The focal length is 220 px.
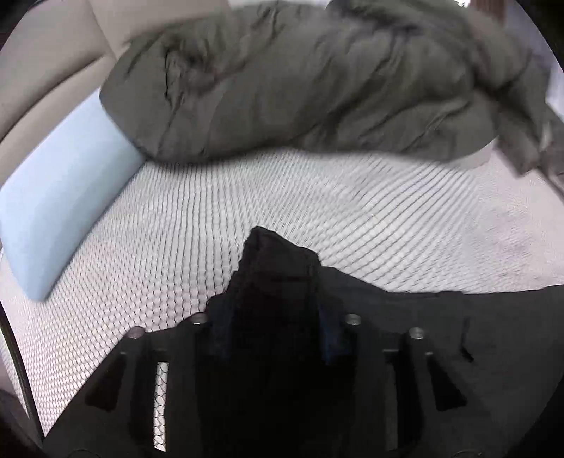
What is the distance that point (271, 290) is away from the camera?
0.114 m

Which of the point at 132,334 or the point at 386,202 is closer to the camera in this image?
the point at 132,334

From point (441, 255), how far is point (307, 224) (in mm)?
132

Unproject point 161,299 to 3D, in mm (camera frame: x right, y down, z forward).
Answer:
(-101, 65, 164)

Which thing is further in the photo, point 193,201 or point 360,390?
point 193,201

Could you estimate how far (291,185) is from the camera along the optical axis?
0.746 ft

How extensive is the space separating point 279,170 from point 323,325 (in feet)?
0.642

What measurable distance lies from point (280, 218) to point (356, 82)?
0.572 ft

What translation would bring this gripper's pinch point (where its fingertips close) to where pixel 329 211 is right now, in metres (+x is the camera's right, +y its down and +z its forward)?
(0.050, -0.048, 0.071)

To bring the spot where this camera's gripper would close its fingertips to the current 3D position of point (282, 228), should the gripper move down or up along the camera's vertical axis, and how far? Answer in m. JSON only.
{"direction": "up", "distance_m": 0.032}

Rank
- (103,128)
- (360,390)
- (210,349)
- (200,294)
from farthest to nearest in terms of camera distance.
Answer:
(103,128) → (200,294) → (210,349) → (360,390)

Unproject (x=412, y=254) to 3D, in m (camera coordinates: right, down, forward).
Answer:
(0.119, 0.025, 0.163)

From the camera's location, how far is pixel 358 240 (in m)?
0.179

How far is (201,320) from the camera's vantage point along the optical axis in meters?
0.080

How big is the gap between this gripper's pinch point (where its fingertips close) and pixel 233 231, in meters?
0.084

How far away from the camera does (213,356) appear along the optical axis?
0.213 feet

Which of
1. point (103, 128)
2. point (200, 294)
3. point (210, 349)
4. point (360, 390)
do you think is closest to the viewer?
point (360, 390)

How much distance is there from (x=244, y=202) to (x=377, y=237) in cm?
13.4

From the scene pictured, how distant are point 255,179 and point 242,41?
0.185 metres

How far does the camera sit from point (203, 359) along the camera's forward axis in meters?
0.062

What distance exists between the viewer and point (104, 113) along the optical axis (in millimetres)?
206

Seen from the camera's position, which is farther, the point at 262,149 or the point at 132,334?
the point at 262,149

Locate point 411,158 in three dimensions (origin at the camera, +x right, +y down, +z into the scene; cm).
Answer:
(17.6, -8.7, 23.5)

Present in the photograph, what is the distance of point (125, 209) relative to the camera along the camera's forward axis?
243 mm

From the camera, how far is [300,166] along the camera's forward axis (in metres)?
0.245

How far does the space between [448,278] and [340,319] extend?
140mm

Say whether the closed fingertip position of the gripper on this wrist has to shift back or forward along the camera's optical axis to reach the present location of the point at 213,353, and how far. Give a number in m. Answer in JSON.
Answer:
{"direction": "back", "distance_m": 0.065}
